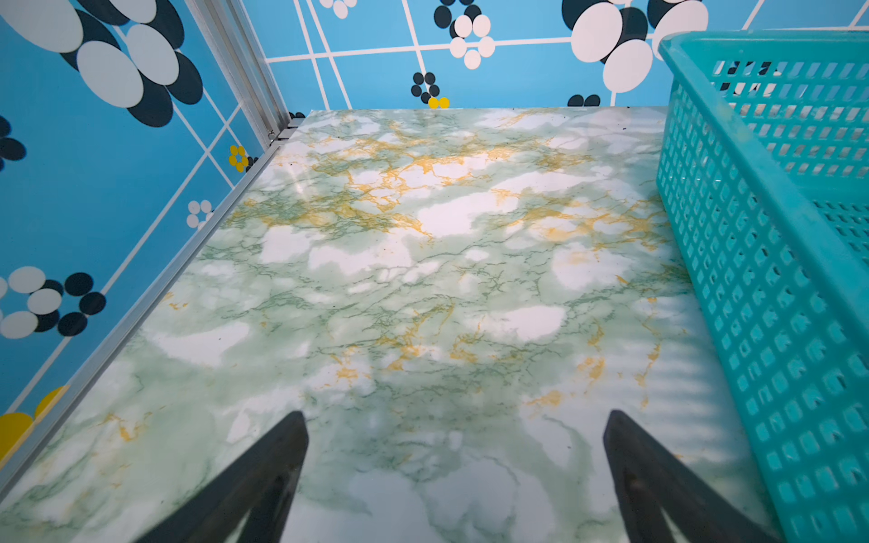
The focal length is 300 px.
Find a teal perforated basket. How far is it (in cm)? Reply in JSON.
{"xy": [765, 168], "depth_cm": 12.0}
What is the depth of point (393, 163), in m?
0.324
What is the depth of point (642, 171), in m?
0.298
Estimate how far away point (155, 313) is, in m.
0.218
